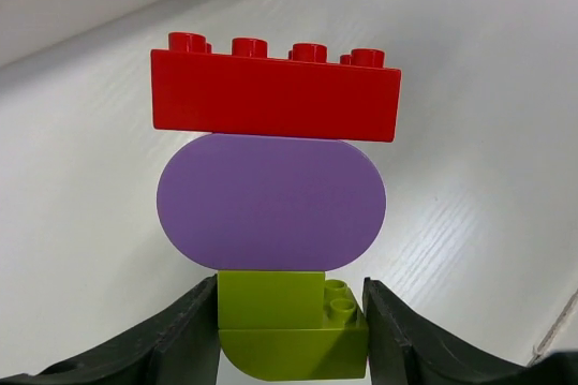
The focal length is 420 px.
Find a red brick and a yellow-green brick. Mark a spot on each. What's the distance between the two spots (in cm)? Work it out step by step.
Red brick: pixel (276, 90), depth ≈ 10.6 cm
Yellow-green brick: pixel (272, 302), depth ≈ 12.5 cm
Difference across the image ≈ 5.7 cm
Depth difference = 12.5 - 10.6 = 1.9 cm
Total distance = √(difference across the image² + depth difference²) = √(5.7² + 1.9²) = 6.0 cm
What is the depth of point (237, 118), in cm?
10.7
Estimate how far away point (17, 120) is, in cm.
22.7
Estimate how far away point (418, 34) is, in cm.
27.6
